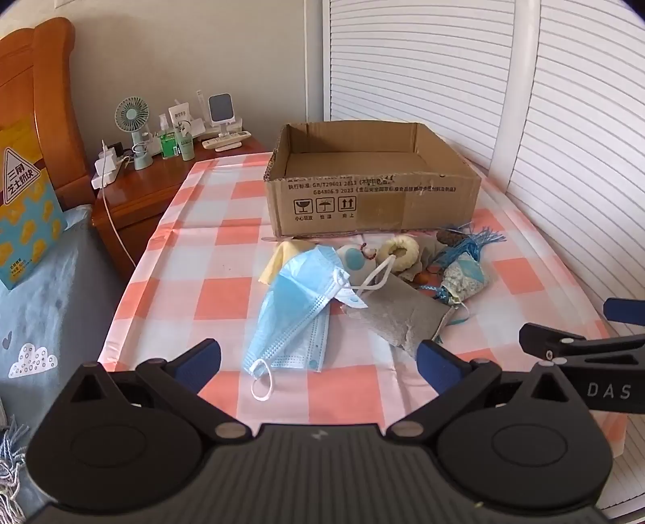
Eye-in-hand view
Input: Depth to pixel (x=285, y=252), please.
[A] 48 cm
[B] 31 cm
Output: [B] 31 cm
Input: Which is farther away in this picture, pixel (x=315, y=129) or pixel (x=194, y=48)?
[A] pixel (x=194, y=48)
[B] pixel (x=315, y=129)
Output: [A] pixel (x=194, y=48)
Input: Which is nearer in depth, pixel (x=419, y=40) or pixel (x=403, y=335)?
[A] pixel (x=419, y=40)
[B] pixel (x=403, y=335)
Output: [B] pixel (x=403, y=335)
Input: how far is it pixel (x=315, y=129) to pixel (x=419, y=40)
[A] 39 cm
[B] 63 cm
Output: [A] 39 cm
